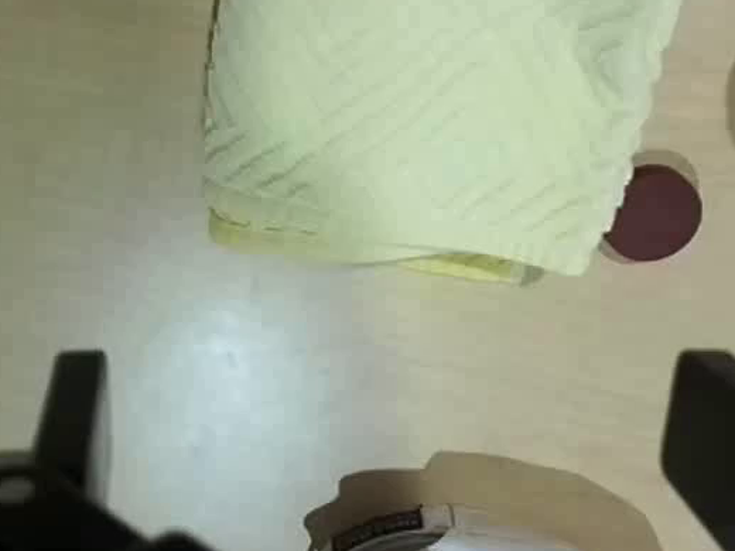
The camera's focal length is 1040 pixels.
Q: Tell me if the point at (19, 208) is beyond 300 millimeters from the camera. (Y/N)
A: Y.
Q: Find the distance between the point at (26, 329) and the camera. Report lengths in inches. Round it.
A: Estimated at 18 inches.
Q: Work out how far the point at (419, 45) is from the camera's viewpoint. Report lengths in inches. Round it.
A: The point at (419, 45) sits about 16 inches away.
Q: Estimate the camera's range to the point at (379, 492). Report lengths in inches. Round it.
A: Around 20 inches.
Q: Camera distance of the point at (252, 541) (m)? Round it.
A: The point at (252, 541) sits about 0.52 meters away.
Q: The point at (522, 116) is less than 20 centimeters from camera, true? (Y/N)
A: N.
